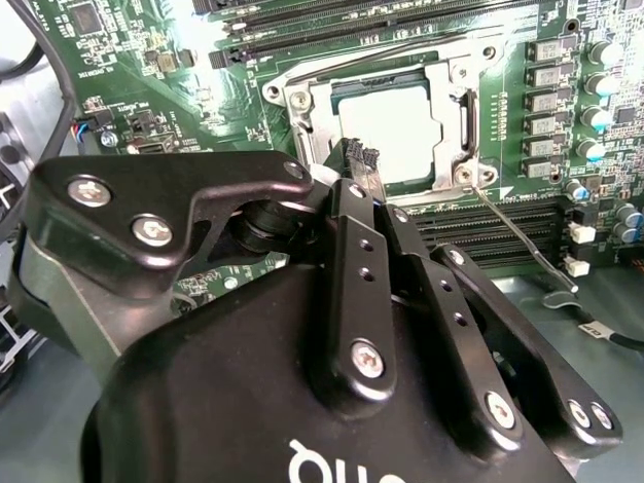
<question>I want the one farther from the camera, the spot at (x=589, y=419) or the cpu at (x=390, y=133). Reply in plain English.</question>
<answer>Probably the cpu at (x=390, y=133).</answer>
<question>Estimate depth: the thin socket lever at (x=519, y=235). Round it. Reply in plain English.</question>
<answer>About 21 cm from the camera.</answer>
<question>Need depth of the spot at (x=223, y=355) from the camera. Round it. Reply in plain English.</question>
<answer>Approximately 7 cm.</answer>
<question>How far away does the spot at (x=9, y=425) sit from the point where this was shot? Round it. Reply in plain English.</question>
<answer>The camera is 21 cm from the spot at (x=9, y=425).</answer>
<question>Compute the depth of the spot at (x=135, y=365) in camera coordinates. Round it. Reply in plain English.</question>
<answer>6 cm, roughly.</answer>
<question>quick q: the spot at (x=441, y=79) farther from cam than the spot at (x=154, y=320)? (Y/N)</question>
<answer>Y.</answer>
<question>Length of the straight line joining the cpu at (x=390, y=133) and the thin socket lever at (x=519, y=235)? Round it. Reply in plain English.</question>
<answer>~9 cm</answer>
